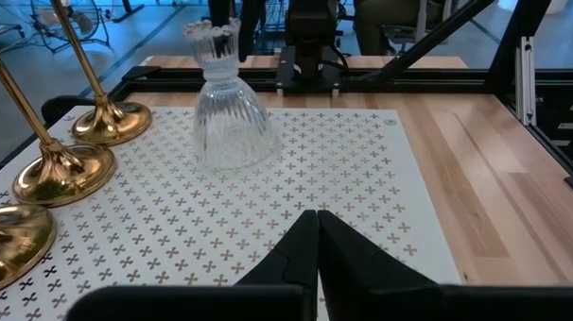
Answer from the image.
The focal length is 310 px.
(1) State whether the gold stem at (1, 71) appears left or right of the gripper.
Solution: left
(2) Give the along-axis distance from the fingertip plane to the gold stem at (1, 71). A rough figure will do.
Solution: approx. 88 mm
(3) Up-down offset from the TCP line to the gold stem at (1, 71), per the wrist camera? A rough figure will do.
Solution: up 51 mm
